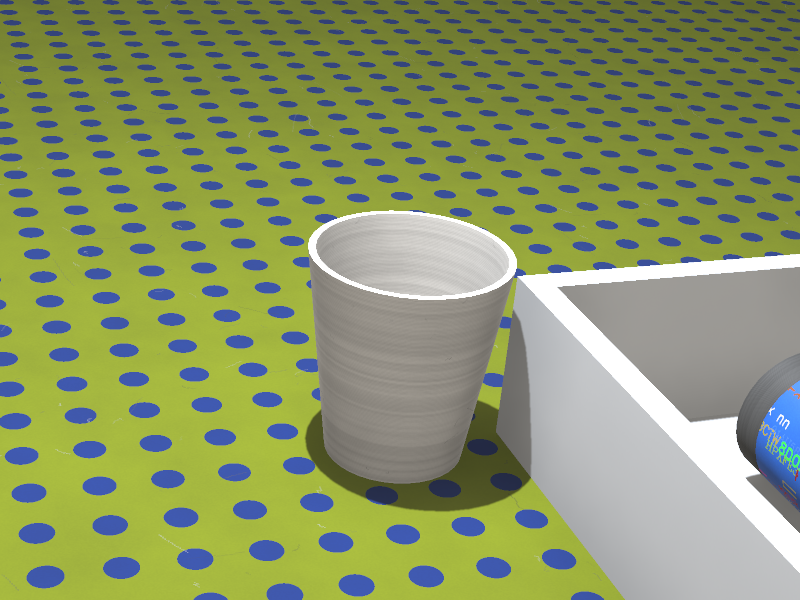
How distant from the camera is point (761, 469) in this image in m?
0.61

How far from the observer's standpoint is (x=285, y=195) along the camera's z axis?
86.9 cm

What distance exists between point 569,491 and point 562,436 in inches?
0.85

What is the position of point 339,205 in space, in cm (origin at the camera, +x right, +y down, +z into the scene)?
(-3.5, -5.4, 86.3)

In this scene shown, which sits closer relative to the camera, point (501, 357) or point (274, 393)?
point (274, 393)

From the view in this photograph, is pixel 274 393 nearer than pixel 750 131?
Yes

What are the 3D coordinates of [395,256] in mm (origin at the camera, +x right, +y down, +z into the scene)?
(-2, -18, 636)

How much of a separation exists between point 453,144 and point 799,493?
0.44 meters

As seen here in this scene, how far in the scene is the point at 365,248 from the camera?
63.1cm

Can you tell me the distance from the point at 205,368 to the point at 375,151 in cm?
30.2

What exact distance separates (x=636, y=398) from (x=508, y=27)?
737mm

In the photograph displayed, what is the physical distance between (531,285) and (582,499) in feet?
0.30

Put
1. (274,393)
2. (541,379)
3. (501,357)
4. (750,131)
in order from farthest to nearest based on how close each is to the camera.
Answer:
(750,131) > (501,357) > (274,393) > (541,379)

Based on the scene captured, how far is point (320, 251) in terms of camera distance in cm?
60.5

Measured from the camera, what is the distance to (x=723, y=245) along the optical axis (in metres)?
0.86

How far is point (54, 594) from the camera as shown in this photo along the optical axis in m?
0.53

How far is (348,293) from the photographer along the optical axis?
22.37 inches

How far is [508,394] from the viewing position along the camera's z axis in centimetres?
63.9

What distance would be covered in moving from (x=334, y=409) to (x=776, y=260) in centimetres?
20.8

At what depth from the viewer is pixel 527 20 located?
4.109ft

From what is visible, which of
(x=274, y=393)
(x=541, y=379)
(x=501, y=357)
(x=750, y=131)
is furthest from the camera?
(x=750, y=131)

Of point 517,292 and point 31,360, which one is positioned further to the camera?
point 31,360

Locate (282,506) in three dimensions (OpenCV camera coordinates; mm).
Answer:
(-46, 81, 589)
